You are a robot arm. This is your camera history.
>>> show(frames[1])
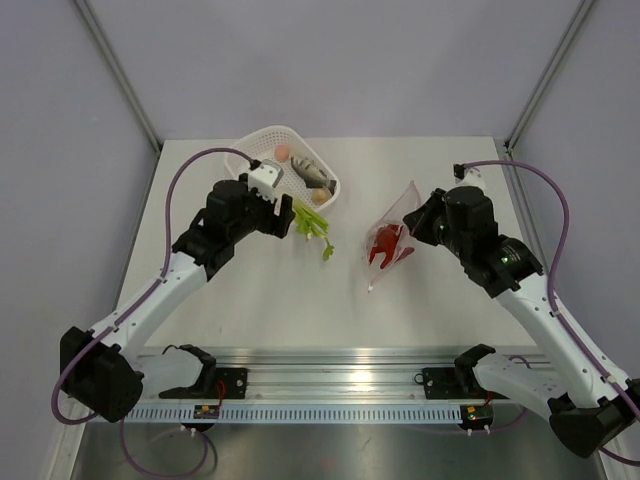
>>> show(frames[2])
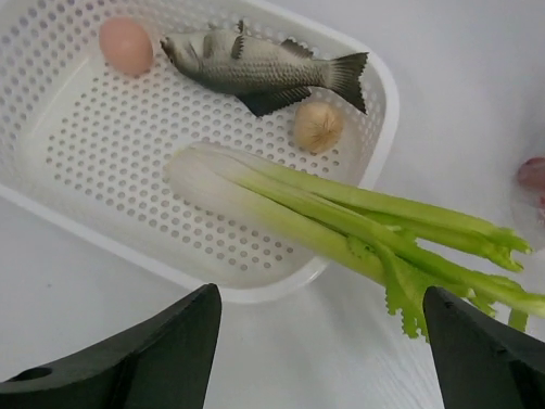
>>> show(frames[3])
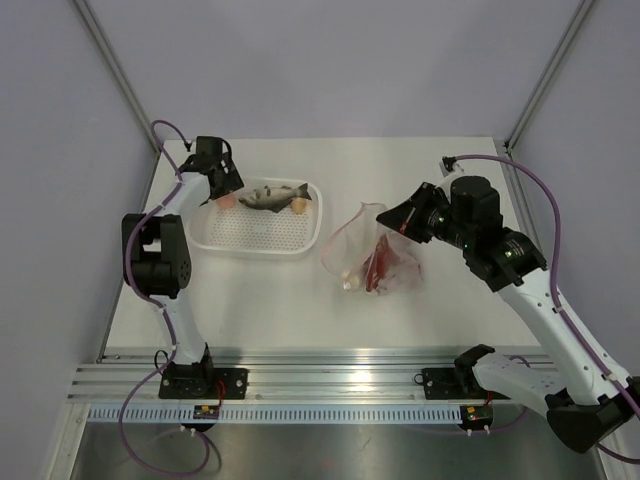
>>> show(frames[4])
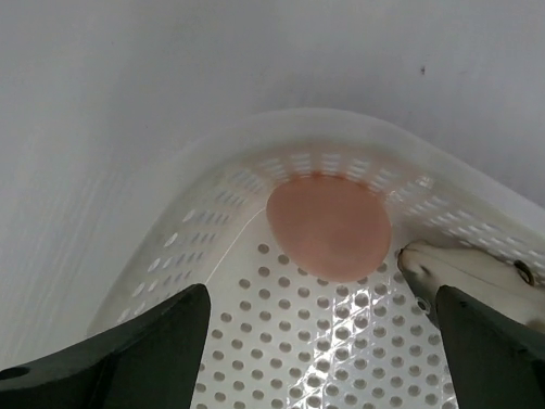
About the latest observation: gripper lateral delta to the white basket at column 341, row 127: 0.6 cm to the right
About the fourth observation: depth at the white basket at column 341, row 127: 19.2 cm
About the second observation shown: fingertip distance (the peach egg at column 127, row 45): 38.4 cm
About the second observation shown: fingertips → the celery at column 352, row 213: 12.9 cm
